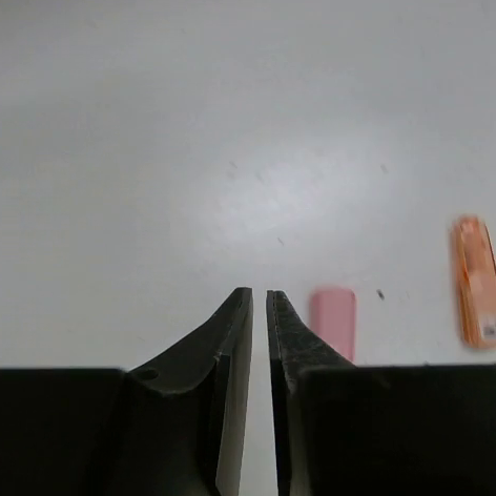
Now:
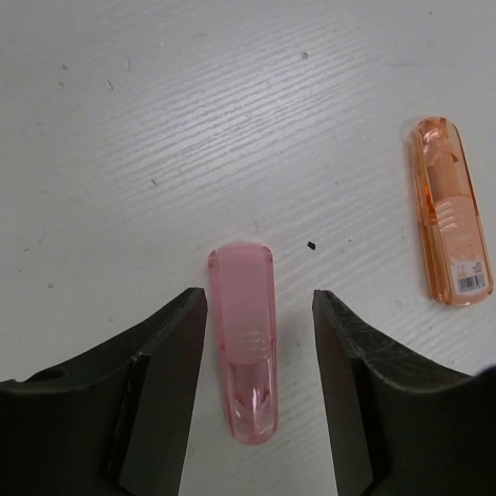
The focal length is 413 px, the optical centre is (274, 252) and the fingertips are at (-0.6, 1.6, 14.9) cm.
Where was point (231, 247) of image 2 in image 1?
[328, 288]
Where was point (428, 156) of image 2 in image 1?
[464, 241]
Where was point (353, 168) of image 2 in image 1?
[413, 245]
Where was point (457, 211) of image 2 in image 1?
[483, 280]
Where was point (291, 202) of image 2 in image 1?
[369, 263]
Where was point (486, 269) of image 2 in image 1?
out of view
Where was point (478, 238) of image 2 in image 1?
out of view
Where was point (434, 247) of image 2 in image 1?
[467, 304]
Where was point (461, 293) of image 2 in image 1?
[485, 338]
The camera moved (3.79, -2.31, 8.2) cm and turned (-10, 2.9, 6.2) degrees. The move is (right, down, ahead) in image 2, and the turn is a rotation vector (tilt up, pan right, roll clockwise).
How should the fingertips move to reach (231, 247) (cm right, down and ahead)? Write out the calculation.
Same point in image 1: (328, 288)
Lens distortion: small
With the camera's turn undone = (328, 288) rotated by (10, -2.9, -6.2) degrees = (307, 211)
Parallax in x = 307 - 231 = 76 px
Pixels from centre = 307 - 274 = 33 px
Depth = (focal length × move right - pixels from centre × move ahead) / parallax = (413 × 3.79 - 33 × 8.2) / 76 = (1565.27 - 270.6) / 76 = 1294.67 / 76 = 17.0 cm
Right of the camera = (x - centre x) × depth / focal length = (231 - 274) × 17.0 / 413 = -1.8 cm
Down from the camera = (y - centre y) × depth / focal length = (247 - 252) × 17.0 / 413 = -0.2 cm
From the fingertips = (right, down, depth) - fingertips = (-1.8, -0.2, 17.0) - (-0.6, 1.6, 14.9) = (-1.2, -1.8, 2.1) cm
Would closing now pinch that exact spot? no
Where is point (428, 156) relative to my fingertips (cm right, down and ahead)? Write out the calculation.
Same point in image 1: (464, 241)
Lens distortion: small, but the shift is too small to rely on once the turn is undone
Depth by eye ≈ 18.0 cm
Right of the camera = (x - centre x) × depth / focal length = (428 - 274) × 18.0 / 413 = 6.7 cm
Down from the camera = (y - centre y) × depth / focal length = (156 - 252) × 18.0 / 413 = -4.2 cm
From the fingertips = (right, down, depth) - fingertips = (6.7, -4.2, 18.0) - (-0.6, 1.6, 14.9) = (7.3, -5.8, 3.1) cm
Would closing now pinch that exact spot? no
